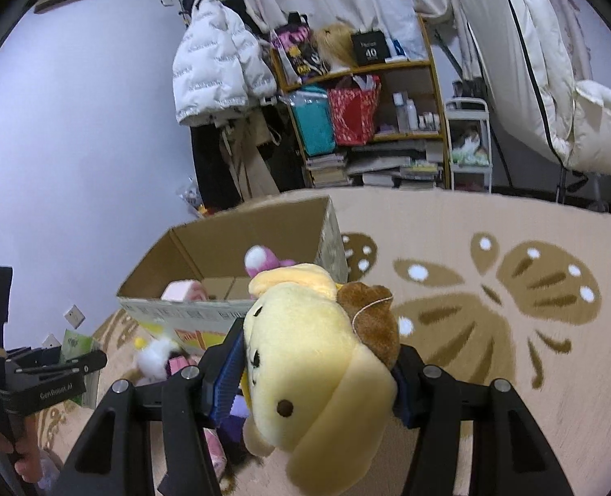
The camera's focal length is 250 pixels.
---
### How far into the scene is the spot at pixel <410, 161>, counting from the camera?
Approx. 104.2cm

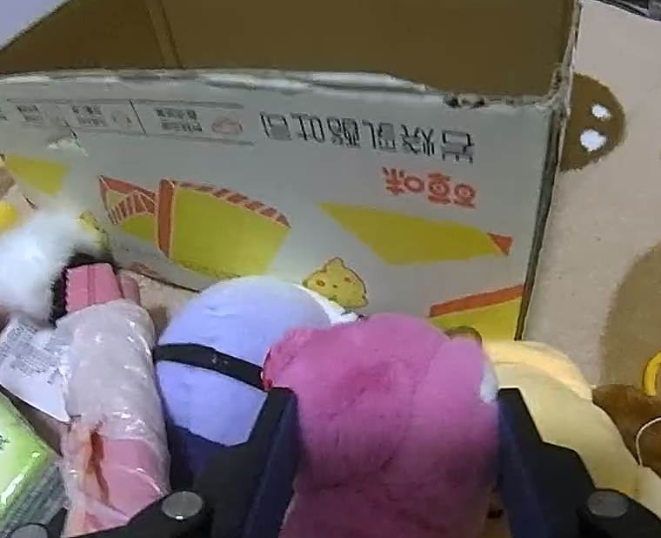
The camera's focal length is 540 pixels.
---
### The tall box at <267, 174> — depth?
Approx. 15.4cm

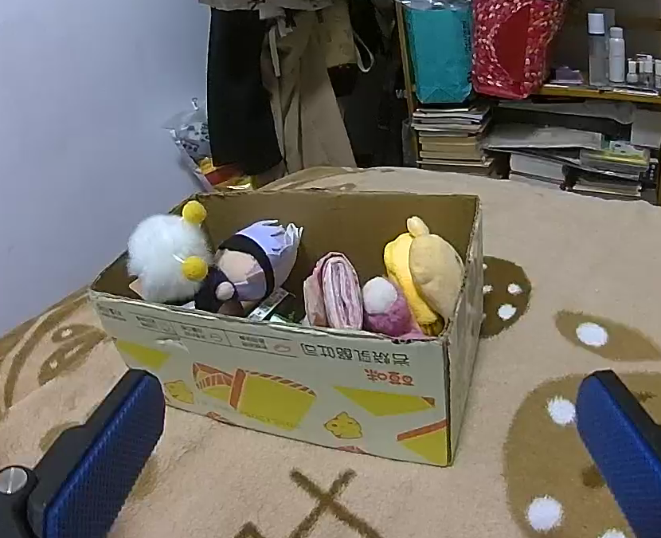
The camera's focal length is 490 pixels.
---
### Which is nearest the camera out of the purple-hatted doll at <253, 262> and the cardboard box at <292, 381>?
The cardboard box

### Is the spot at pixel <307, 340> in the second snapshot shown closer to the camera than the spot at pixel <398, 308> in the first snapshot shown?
Yes

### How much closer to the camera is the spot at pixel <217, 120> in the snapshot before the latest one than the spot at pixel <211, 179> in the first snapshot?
99.4cm

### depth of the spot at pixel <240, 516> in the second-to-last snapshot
Approx. 7.6cm

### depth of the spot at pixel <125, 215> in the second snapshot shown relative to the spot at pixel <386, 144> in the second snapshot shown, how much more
Approx. 7.9cm

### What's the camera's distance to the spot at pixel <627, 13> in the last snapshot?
Approx. 98.2cm

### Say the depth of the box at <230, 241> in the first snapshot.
Approx. 32.8cm

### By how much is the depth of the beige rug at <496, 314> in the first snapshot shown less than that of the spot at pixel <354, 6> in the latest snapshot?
102.3cm

